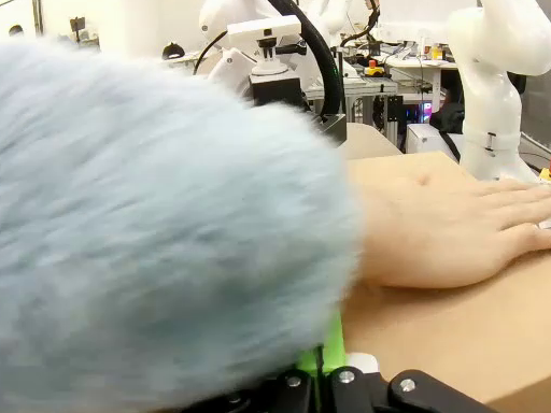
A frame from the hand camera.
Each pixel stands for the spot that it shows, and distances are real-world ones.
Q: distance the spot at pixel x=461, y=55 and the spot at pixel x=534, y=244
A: 54.1 centimetres
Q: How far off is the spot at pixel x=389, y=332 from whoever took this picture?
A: 16.8 centimetres
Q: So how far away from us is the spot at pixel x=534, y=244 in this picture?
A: 19.7 centimetres
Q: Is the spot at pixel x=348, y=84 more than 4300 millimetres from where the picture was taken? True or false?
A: false
